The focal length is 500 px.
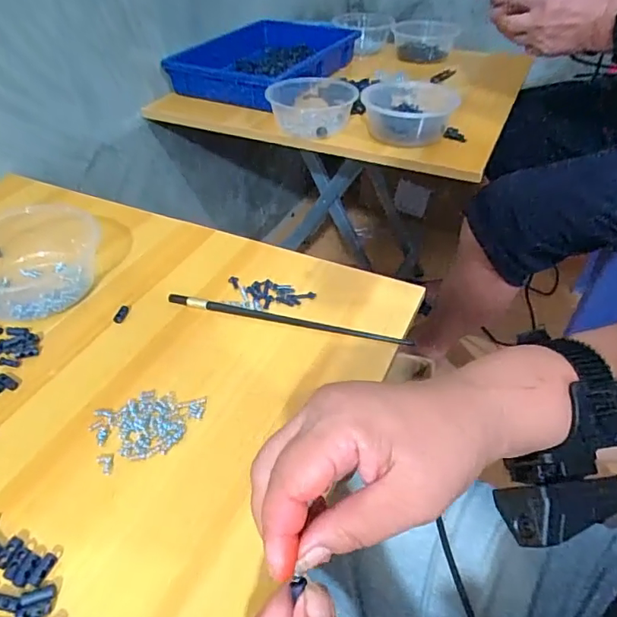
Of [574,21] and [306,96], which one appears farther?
[306,96]

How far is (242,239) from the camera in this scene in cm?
54.9

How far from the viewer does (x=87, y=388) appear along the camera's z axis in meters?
0.394

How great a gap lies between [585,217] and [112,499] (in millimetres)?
678

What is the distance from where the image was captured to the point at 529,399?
23.4 centimetres

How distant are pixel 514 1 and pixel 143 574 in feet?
2.583

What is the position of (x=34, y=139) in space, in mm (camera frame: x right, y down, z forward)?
(-388, -239, 693)

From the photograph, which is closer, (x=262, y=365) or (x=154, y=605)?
(x=154, y=605)

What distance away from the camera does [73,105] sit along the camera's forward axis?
742 mm

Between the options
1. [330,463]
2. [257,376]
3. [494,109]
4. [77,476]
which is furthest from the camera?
[494,109]

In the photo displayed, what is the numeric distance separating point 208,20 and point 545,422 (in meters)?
1.250

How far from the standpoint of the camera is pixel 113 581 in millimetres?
287

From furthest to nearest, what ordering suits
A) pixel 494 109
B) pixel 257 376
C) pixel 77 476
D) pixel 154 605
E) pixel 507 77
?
pixel 507 77 → pixel 494 109 → pixel 257 376 → pixel 77 476 → pixel 154 605

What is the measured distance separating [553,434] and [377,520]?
98 mm

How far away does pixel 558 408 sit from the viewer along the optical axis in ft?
0.782

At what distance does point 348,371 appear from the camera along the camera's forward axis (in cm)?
42.2

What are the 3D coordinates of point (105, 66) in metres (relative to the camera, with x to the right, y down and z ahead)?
(-0.319, -0.379, 0.775)

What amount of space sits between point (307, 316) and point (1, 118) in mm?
502

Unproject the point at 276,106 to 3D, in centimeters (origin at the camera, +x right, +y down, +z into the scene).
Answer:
(-4.8, -30.2, 75.0)

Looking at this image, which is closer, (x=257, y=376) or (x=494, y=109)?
(x=257, y=376)

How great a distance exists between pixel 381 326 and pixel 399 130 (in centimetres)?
37.8

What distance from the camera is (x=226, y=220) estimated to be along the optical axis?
121.0 centimetres

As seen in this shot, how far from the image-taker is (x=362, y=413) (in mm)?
210
